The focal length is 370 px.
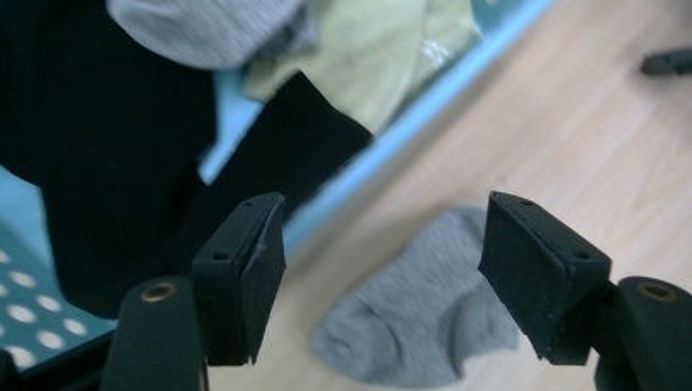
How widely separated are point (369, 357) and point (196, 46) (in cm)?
16.6

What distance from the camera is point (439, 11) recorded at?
0.669 feet

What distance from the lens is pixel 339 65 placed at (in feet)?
0.652

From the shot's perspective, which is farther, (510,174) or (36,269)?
(510,174)

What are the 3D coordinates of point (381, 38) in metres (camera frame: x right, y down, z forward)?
(0.019, -0.082, 0.193)

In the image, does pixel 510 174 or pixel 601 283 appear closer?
pixel 601 283

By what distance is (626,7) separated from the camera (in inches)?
9.87

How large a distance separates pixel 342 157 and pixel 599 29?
0.677ft

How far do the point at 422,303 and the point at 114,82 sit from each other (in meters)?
0.186

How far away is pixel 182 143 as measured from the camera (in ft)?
0.606

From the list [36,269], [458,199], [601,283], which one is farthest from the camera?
[458,199]

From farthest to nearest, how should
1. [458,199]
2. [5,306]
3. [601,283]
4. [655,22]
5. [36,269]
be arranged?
[655,22], [458,199], [36,269], [5,306], [601,283]

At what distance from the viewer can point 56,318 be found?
156 mm

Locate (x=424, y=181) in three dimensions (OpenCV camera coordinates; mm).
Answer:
(46, -9, 217)

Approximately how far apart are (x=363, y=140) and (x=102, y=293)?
0.127 metres

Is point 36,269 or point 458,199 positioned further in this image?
point 458,199

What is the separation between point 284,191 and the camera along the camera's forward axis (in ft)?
0.602

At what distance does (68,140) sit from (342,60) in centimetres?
13.7

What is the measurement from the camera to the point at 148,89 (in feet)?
0.590

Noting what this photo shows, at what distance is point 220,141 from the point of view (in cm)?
19.4

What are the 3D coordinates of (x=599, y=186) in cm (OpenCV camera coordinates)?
(16.5, -0.6, 23.8)

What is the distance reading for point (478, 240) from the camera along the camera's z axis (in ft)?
0.694

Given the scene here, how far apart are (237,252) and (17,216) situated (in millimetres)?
170
